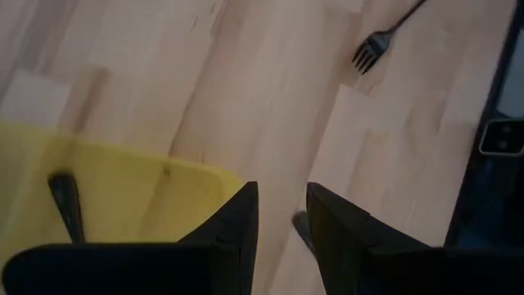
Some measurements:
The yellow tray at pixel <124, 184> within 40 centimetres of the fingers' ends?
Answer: yep
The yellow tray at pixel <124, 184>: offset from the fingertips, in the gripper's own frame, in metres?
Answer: left: 0.135 / down: 0.054 / forward: 0.113
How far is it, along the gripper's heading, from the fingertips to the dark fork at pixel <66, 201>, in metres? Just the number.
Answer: 0.096
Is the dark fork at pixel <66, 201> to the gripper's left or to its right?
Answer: left
